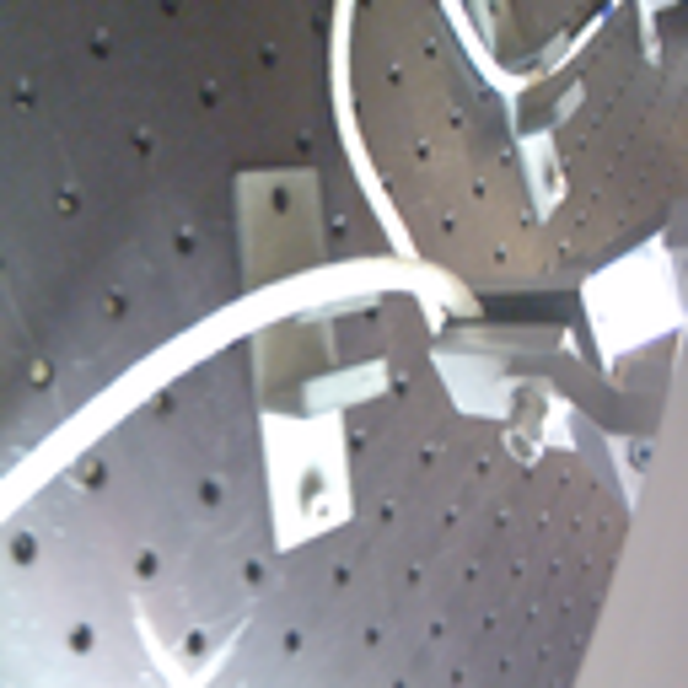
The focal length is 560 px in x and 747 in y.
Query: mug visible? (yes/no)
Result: no
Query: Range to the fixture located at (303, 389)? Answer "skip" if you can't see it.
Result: approx. 0.152 meters
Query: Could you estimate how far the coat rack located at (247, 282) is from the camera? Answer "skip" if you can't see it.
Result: skip
